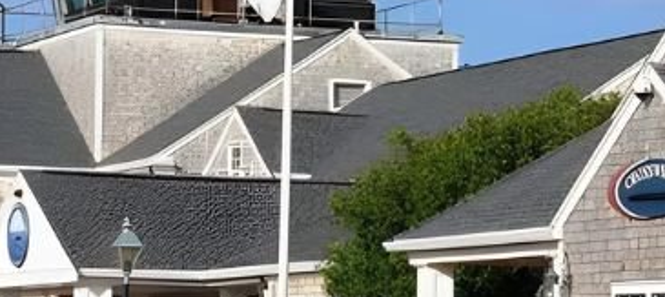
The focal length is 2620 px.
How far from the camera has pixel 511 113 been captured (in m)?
40.4

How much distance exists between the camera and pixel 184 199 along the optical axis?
45.6m

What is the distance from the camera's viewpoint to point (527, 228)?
32018mm

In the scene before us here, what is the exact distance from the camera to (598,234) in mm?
31121

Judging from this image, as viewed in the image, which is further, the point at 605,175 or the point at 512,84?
the point at 512,84

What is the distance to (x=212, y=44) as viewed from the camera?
6575 centimetres

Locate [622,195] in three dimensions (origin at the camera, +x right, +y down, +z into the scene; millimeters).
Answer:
(3358, 550, 30602)

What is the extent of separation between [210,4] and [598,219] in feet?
117

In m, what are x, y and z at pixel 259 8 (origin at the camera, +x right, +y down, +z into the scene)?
(-1.07, -2.06, 38.51)

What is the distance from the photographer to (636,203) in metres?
30.4

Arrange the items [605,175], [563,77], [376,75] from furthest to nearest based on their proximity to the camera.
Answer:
1. [376,75]
2. [563,77]
3. [605,175]

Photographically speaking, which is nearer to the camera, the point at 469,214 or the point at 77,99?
the point at 469,214

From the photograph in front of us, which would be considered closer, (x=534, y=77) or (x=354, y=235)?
(x=354, y=235)

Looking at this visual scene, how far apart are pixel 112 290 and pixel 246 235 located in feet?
9.40

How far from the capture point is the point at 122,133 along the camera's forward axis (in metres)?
65.4

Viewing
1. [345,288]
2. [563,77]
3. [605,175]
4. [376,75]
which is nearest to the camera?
[605,175]

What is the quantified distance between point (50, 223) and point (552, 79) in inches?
429

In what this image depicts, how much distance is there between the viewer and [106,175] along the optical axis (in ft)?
149

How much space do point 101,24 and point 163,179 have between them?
764 inches

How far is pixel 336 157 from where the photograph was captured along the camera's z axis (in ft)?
175

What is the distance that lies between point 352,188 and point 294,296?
225 centimetres

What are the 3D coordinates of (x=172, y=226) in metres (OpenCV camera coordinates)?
(-2.75, 1.35, 44.91)

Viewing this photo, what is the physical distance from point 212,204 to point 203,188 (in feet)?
1.95
